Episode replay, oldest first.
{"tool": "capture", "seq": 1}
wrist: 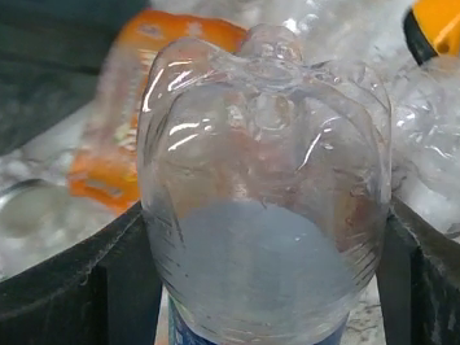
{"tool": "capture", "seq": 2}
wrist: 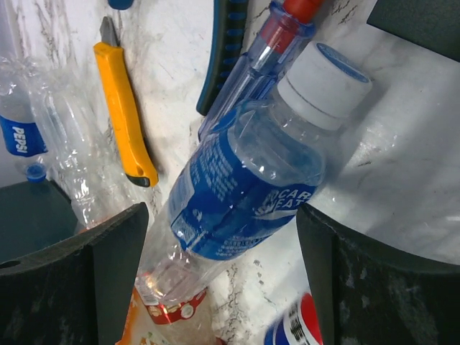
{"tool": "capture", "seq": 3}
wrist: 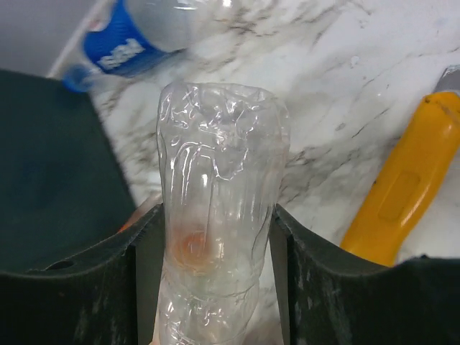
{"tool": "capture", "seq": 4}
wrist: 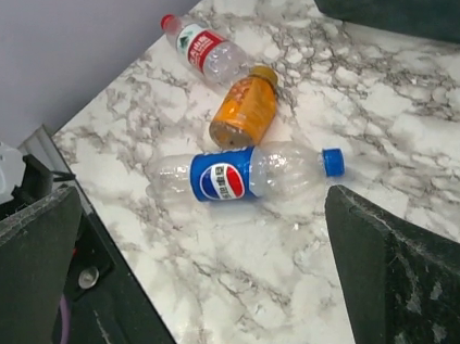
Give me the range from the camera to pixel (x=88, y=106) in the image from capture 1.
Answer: 45.3 centimeters.
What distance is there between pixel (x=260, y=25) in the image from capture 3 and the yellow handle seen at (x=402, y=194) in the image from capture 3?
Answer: 15.4 centimeters.
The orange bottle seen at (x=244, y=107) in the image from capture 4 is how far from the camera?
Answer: 51.4 centimeters.
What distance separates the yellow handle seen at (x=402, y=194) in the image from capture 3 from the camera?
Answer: 15.4 centimeters.
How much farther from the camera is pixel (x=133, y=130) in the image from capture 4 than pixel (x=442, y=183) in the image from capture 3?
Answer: 52.0 centimeters.
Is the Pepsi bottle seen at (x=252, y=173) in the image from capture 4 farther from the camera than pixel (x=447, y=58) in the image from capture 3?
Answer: Yep.
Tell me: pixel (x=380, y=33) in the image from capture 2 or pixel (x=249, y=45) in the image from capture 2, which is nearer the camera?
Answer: Pixel (x=380, y=33) in the image from capture 2.
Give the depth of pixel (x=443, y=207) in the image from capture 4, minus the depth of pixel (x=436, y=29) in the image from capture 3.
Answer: 26.2 centimeters.
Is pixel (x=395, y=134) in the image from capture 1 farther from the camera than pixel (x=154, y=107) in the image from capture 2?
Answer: Yep.
